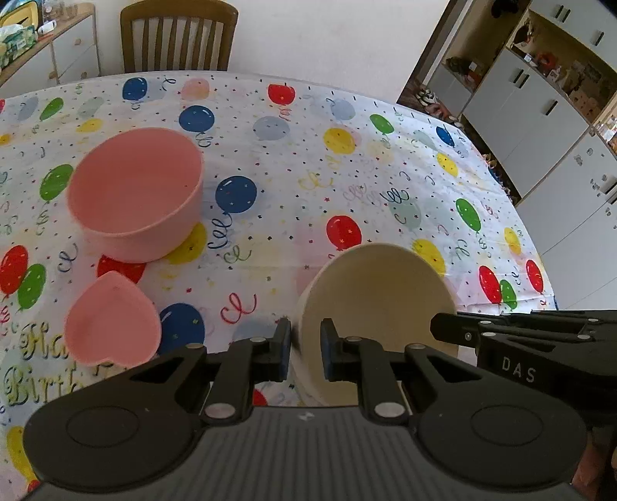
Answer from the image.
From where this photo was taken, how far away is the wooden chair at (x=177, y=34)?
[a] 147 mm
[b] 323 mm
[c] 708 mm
[c]
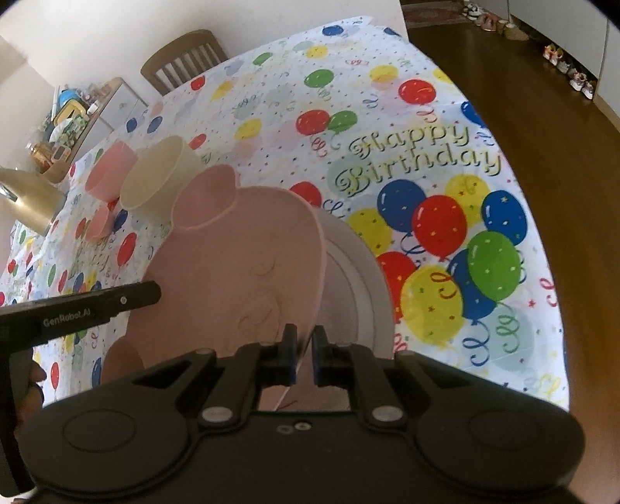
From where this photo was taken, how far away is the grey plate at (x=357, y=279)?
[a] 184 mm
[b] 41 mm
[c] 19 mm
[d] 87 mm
[a]
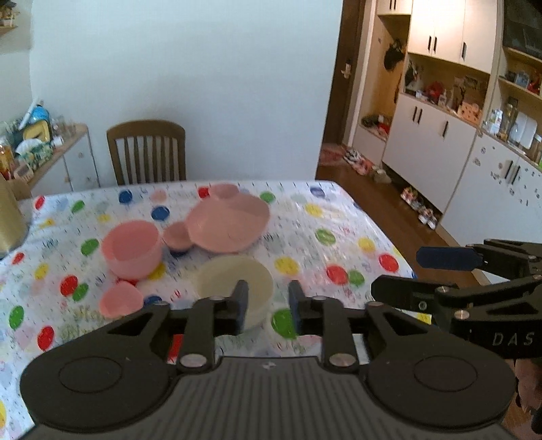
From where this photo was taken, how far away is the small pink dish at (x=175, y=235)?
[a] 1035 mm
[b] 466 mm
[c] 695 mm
[b]
